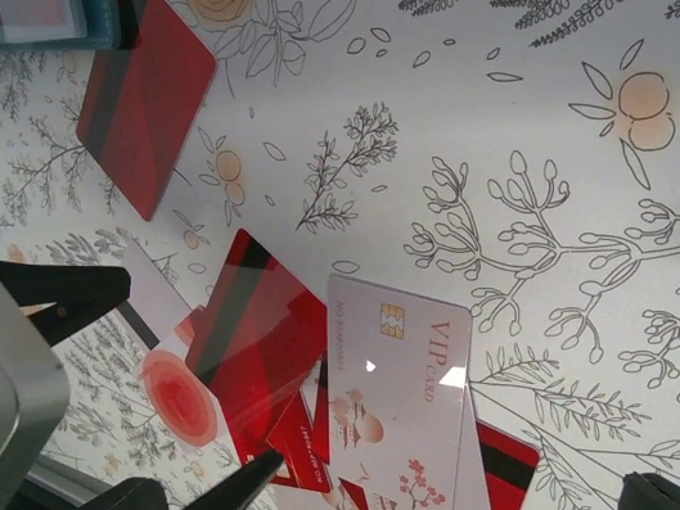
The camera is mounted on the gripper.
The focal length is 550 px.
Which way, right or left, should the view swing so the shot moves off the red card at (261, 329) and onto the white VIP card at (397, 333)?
right
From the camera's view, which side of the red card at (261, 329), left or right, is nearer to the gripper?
right
